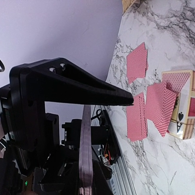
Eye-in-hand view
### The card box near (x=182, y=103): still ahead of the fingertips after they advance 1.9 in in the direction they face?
Yes.

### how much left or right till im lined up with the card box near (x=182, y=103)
128 mm to the right.

